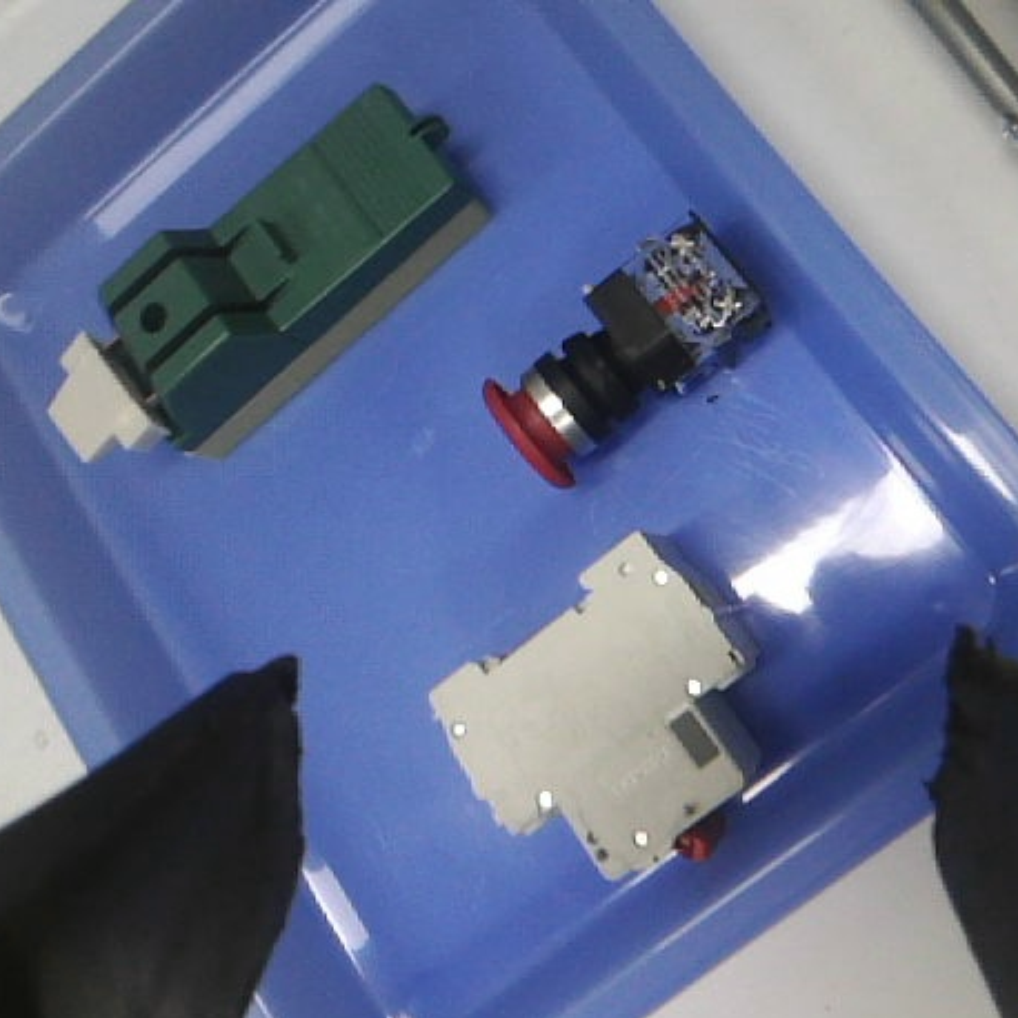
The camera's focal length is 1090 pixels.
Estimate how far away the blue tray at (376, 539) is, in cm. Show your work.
Actual size ≈ 26.1 cm
Edges: (71, 733), (817, 206)
Size in the image = √((817 − 71)² + (733 − 206)²) = 913 px
Depth = focal length × actual size ÷ size in the image = 1090 × 26.1 ÷ 913 = 31.2 cm
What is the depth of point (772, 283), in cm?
29.7
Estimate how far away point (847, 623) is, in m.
0.294
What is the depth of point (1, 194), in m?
0.354
